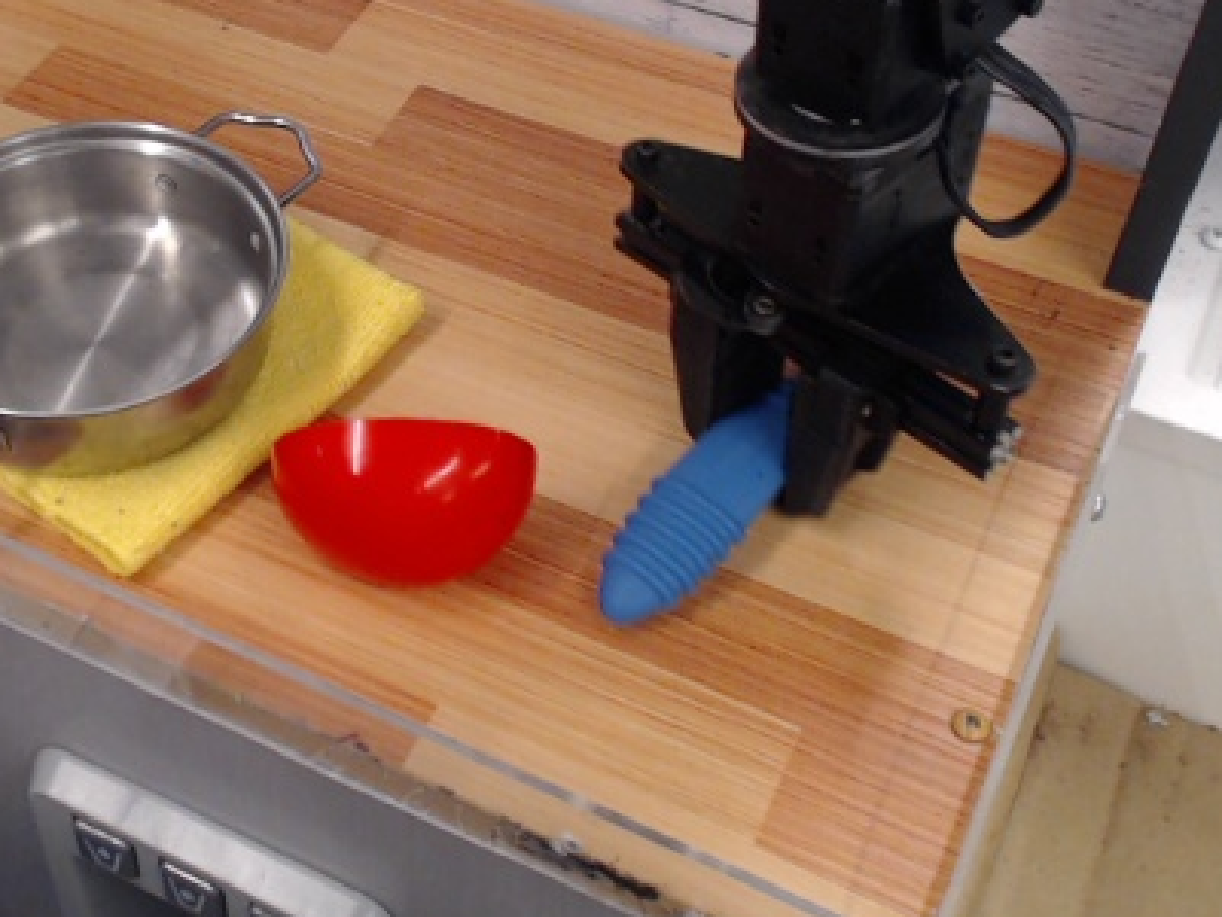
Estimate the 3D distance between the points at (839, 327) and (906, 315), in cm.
2.5
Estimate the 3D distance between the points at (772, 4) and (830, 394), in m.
0.090
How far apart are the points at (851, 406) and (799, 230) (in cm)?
4.1
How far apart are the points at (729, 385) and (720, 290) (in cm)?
3.2
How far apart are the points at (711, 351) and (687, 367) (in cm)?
1.2
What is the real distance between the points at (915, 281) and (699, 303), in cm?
4.8
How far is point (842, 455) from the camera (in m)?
0.397
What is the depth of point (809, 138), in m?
0.348
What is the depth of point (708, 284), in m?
0.406
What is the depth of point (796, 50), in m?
0.346
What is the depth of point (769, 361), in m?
0.439
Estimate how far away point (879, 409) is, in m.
0.387
